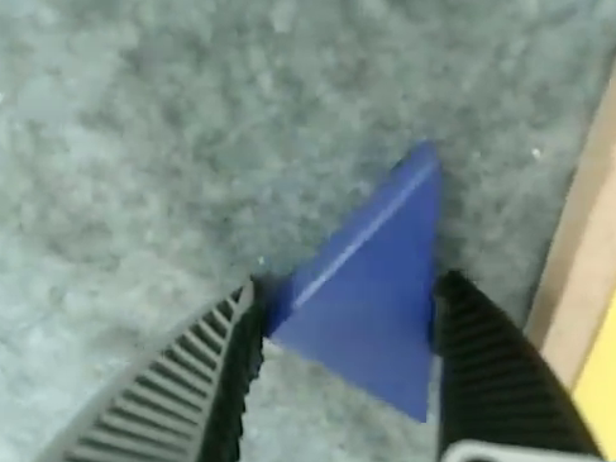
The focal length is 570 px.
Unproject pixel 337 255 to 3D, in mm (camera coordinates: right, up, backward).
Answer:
(6, -5, -112)

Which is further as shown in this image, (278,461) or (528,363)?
(278,461)

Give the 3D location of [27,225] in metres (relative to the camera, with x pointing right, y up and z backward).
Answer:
(-0.060, 0.001, -0.124)

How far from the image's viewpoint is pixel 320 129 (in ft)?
0.367

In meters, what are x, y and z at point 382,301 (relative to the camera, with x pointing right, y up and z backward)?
(0.015, -0.014, -0.115)

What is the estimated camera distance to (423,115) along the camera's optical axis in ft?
0.361

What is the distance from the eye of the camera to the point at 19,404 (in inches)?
5.89

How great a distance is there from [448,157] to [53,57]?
7.7 centimetres

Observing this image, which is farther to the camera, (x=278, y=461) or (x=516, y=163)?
(x=278, y=461)

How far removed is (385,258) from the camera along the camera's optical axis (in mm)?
111

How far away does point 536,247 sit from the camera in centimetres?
12.5

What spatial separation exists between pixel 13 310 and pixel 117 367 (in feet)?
0.090

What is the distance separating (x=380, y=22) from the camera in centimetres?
10.1

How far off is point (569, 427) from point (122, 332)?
99 mm

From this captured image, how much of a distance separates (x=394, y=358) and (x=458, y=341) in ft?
0.074

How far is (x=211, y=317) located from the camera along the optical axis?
4.30 inches

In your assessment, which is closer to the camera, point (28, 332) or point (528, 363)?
point (528, 363)

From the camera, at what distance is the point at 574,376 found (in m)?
0.134

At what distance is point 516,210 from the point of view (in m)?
0.120

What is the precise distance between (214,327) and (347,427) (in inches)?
2.17

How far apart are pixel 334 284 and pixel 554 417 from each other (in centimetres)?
4.4
